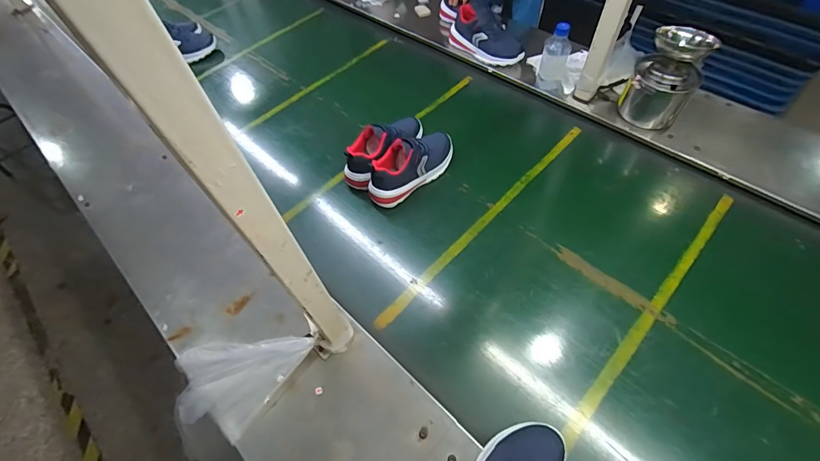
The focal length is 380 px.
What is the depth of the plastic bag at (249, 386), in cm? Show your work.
Edge pixels: (312, 337), (228, 441)
Real span ≈ 22.8 cm
Apparent span = √((312 − 228)² + (441 − 337)²) = 134 px
Depth = focal length × real span ÷ apparent span = 380 × 22.8 ÷ 134 = 64.7 cm
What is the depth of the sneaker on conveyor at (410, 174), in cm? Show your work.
Edge pixels: (368, 192), (450, 136)
Real span ≈ 23.4 cm
Apparent span = √((450 − 368)² + (192 − 136)²) = 99 px
Depth = focal length × real span ÷ apparent span = 380 × 23.4 ÷ 99 = 89.8 cm
